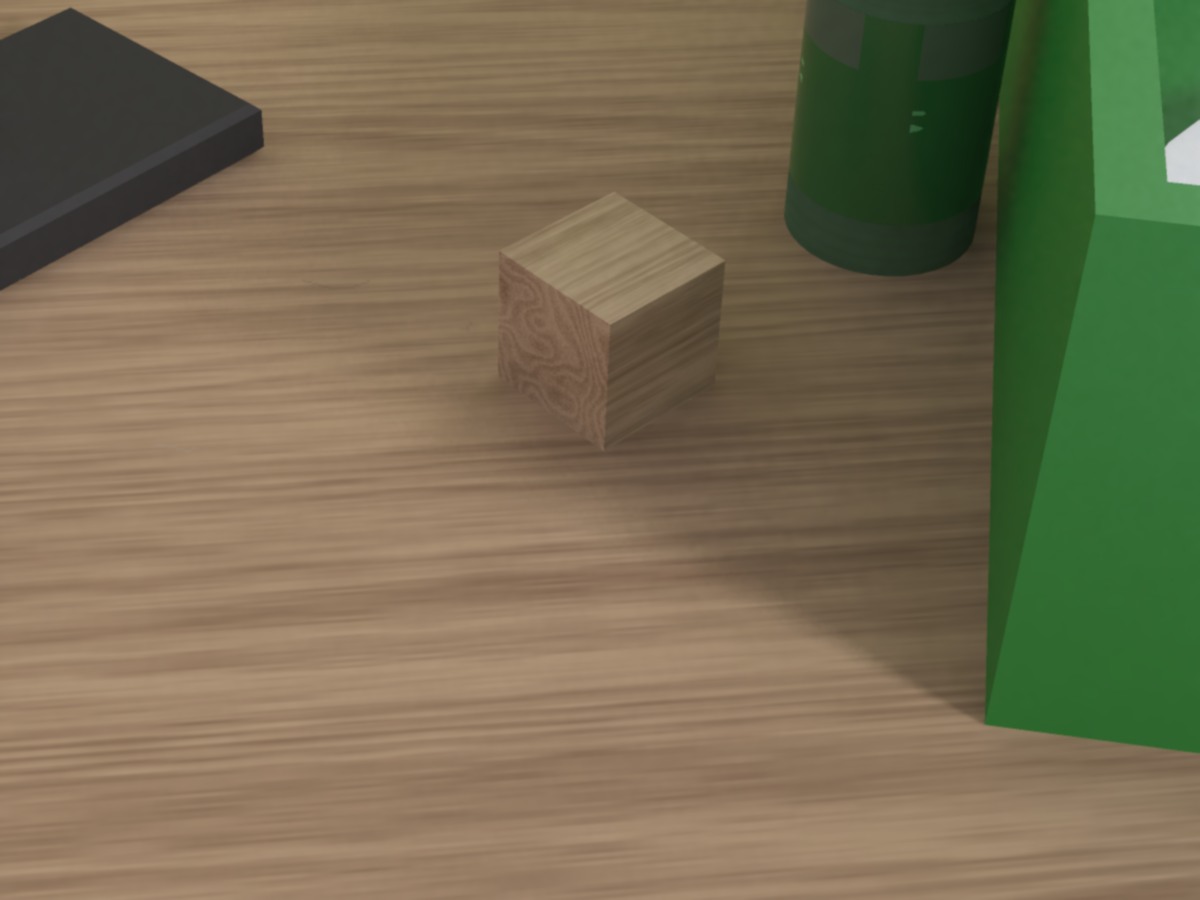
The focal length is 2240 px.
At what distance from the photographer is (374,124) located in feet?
1.93

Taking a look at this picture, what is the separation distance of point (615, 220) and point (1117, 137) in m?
0.15

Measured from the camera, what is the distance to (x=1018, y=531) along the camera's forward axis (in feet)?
1.36

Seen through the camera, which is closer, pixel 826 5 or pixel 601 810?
pixel 601 810

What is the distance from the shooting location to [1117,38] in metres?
0.40

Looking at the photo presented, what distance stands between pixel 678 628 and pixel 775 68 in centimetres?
22.1

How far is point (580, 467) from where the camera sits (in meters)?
0.49

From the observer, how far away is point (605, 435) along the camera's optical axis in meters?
0.49

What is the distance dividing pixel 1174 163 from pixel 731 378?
0.412 feet

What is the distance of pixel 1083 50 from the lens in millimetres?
407

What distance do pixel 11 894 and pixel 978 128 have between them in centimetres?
28.0

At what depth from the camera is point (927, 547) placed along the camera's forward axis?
473 millimetres

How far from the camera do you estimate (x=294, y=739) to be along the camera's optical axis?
426mm

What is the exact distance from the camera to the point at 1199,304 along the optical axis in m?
0.36

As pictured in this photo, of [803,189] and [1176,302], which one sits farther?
[803,189]

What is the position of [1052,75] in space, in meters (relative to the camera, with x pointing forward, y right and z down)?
(0.462, 0.093, -0.077)

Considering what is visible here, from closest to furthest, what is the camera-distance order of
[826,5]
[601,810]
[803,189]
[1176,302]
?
[1176,302], [601,810], [826,5], [803,189]

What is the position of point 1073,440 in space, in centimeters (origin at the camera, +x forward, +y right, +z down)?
(38.7, 8.2, -0.2)

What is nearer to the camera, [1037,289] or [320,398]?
[1037,289]

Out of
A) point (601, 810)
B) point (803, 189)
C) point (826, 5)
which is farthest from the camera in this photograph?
point (803, 189)

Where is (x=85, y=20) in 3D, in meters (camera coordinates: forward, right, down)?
(0.595, -0.137, -0.114)

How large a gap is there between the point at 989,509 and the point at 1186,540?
8.8 cm

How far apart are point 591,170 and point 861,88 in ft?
0.29
